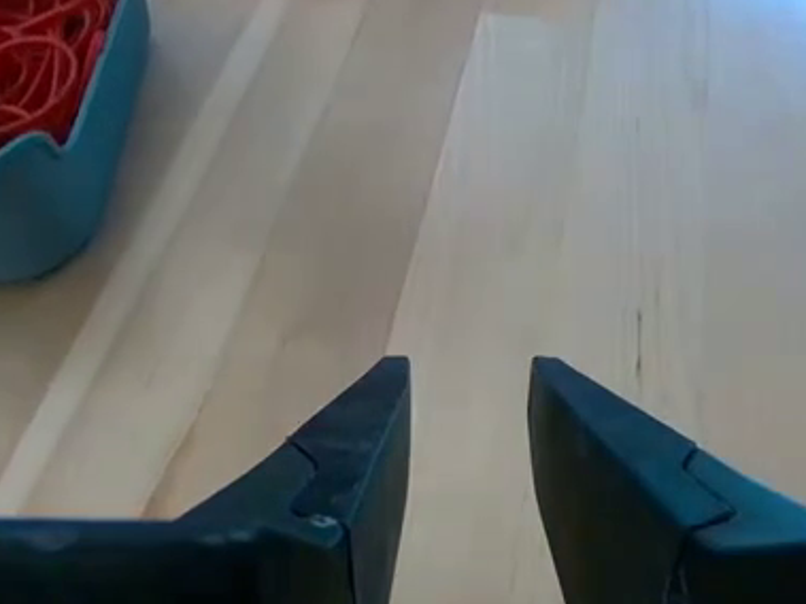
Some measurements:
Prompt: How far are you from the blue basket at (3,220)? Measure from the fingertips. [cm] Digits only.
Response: 15.0

